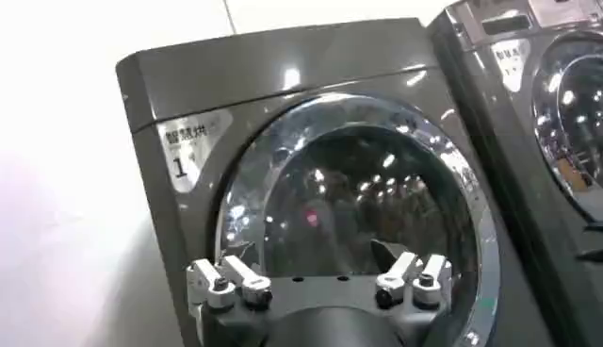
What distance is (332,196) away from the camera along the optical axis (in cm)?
59.4

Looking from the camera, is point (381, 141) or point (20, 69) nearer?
point (381, 141)

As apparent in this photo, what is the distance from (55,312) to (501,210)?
130.4 cm

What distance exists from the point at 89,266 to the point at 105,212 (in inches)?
7.15

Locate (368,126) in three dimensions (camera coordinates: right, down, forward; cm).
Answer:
(12.5, -8.5, 55.9)

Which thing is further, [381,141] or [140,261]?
[140,261]

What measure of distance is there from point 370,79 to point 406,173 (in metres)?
0.197

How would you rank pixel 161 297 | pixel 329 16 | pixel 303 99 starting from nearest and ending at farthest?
pixel 303 99, pixel 161 297, pixel 329 16

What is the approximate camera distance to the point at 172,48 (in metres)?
0.520

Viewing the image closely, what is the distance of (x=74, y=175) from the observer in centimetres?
107.5

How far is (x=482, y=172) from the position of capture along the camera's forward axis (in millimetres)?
684

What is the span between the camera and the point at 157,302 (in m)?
1.062

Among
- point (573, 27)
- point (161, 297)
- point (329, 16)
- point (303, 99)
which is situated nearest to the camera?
point (303, 99)

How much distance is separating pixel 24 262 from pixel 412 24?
4.316 ft

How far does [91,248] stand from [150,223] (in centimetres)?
19.3

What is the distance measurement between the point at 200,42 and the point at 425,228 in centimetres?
53.8

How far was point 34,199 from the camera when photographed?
102.8cm

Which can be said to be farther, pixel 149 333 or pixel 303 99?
pixel 149 333

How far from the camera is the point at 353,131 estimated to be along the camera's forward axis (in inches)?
22.19

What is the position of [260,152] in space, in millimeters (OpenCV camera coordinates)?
(-63, -35, 508)

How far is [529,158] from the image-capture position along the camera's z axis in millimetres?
674

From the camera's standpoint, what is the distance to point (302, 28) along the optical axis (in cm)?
59.1

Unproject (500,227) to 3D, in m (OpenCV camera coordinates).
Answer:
(0.428, 0.114, 0.656)
